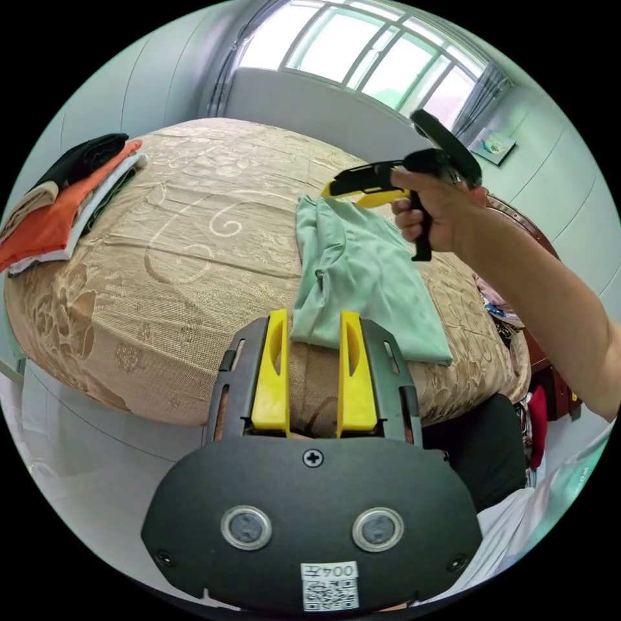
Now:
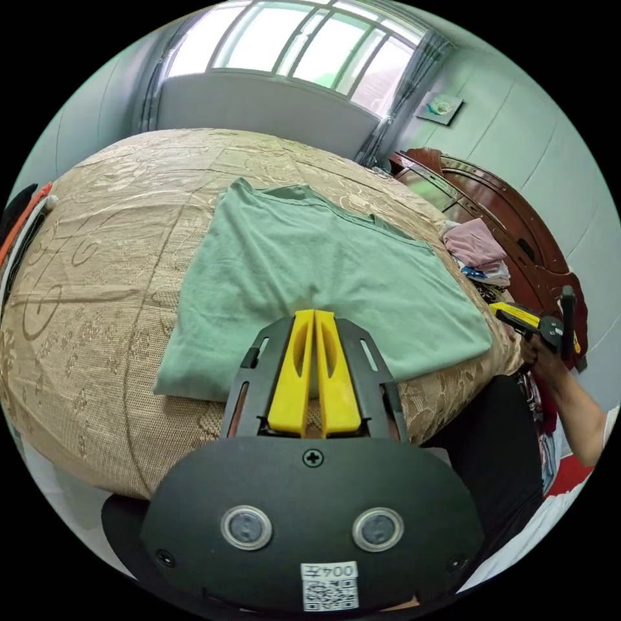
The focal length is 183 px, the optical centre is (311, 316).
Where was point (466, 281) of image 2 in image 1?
[486, 315]
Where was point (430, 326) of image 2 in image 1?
[453, 339]
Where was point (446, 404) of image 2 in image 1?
[456, 394]
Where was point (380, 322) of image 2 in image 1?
[426, 327]
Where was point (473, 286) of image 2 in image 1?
[492, 322]
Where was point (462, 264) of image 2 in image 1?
[486, 301]
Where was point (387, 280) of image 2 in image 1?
[431, 303]
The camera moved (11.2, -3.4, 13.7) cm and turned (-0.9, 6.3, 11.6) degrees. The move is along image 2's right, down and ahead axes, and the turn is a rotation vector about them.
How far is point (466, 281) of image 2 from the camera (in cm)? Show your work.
Match in image 1: (486, 315)
Lens distortion: too large to triangulate
Estimated depth ~ 60.5 cm
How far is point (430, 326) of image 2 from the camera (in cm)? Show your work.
Match in image 1: (453, 339)
Lens distortion: too large to triangulate
Estimated depth ~ 26.6 cm
